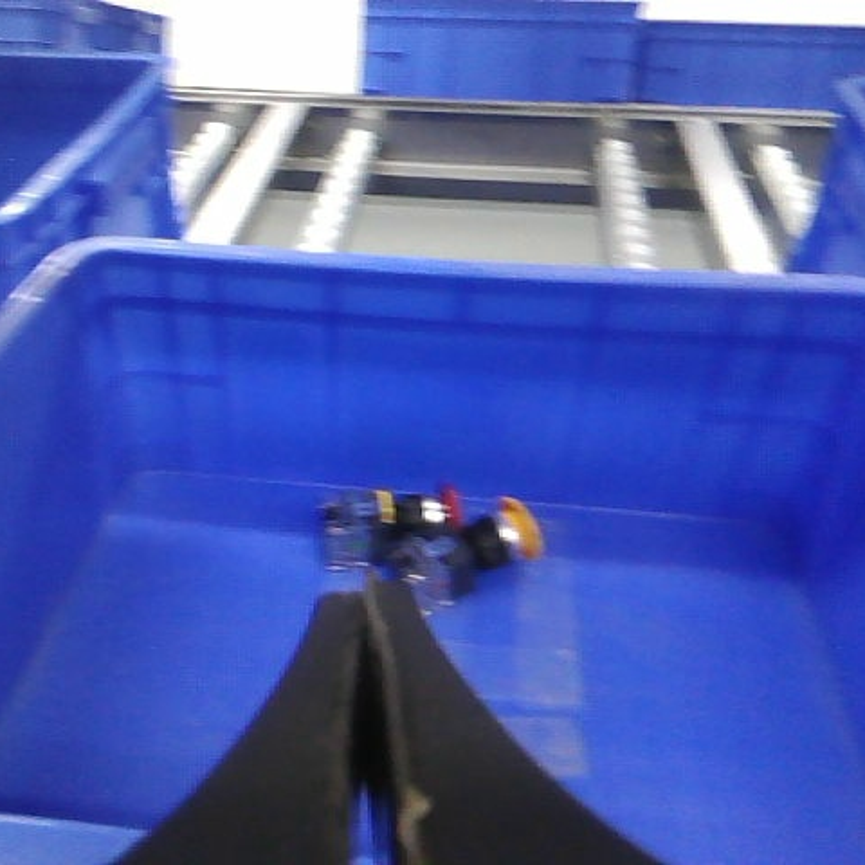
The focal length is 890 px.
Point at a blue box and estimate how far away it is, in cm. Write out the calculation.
Position in the image: (455, 49)
Edges: (366, 50), (637, 50)
Size in pixels = 637 - 366 = 271 px
True size ≈ 42.2 cm
Depth = focal length · true size / size in pixels = 890 · 42.2 / 271 = 138.6 cm
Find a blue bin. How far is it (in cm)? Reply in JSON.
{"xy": [42, 608], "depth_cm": 46.2}
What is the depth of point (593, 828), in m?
0.065
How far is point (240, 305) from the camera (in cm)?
48.4
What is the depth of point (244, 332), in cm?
49.5
